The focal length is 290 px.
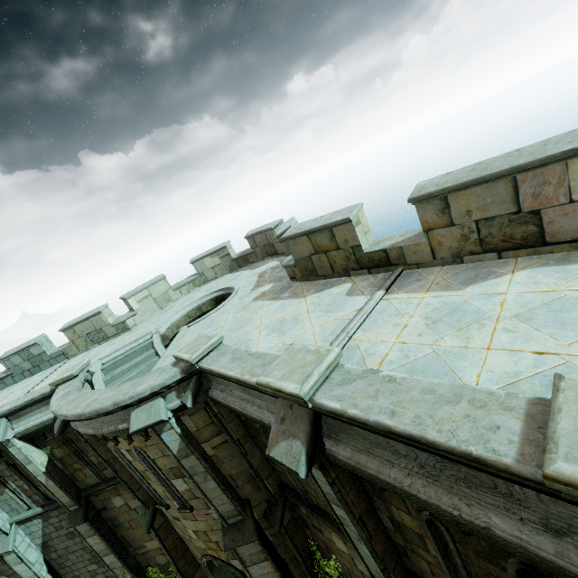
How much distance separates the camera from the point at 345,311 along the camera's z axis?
225 inches

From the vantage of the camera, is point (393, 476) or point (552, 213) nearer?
point (393, 476)

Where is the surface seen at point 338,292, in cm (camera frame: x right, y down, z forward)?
(115, 7, 673)

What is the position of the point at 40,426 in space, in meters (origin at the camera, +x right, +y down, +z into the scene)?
(-8.86, 4.91, 10.30)

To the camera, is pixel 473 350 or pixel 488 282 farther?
pixel 488 282

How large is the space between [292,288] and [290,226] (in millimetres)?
2001

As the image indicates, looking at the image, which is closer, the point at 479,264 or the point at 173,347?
the point at 479,264

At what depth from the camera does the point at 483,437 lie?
7.71 ft

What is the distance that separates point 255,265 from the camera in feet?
46.9

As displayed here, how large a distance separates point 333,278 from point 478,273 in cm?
345

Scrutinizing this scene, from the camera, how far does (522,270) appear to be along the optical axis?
4363 millimetres

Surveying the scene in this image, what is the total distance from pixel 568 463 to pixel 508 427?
57cm

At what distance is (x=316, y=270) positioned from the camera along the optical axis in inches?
311

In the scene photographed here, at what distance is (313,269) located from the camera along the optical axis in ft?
26.1

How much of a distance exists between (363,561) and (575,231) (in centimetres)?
649

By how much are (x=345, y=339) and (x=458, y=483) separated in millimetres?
2297

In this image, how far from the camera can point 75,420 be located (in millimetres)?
7203

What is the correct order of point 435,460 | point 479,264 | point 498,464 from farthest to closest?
point 479,264
point 435,460
point 498,464

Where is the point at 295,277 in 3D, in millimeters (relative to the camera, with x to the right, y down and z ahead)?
(205, -341, 8727)

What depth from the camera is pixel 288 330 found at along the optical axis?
610 cm

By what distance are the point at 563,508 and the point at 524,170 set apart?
13.3 feet

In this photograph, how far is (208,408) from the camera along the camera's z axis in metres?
6.88

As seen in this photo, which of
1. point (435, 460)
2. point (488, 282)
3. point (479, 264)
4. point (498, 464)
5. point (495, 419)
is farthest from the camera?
point (479, 264)
